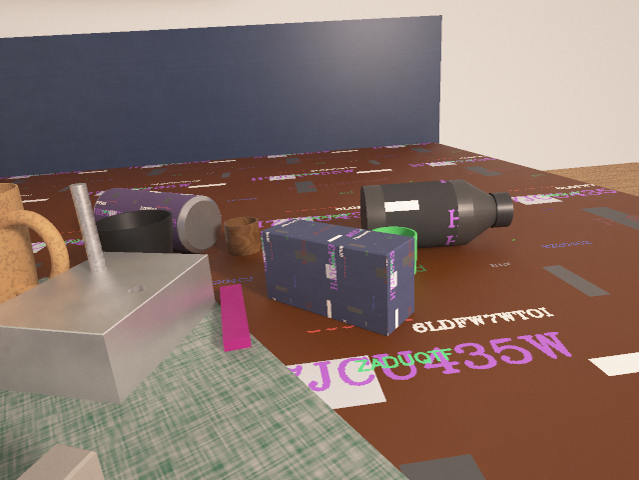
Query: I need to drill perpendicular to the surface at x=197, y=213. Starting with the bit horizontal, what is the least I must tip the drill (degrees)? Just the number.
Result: 0
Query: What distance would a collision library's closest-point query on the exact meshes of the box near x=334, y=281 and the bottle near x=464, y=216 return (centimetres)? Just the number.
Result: 6.0
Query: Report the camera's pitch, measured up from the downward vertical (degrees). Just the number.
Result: 71
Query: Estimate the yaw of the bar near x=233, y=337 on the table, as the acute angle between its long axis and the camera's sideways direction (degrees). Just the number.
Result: 76
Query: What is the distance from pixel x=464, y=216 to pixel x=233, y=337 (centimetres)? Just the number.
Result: 20.8
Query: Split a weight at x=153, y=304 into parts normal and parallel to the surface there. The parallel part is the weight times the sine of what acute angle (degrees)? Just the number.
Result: 89
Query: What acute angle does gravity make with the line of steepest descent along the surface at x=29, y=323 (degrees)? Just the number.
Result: 88
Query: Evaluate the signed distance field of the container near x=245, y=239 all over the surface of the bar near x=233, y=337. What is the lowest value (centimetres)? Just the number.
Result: 7.8
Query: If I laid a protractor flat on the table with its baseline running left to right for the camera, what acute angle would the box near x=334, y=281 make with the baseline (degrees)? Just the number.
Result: 37
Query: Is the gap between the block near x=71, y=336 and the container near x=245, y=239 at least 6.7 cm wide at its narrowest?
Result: Yep.
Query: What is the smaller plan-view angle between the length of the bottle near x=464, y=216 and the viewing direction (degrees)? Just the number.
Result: 90
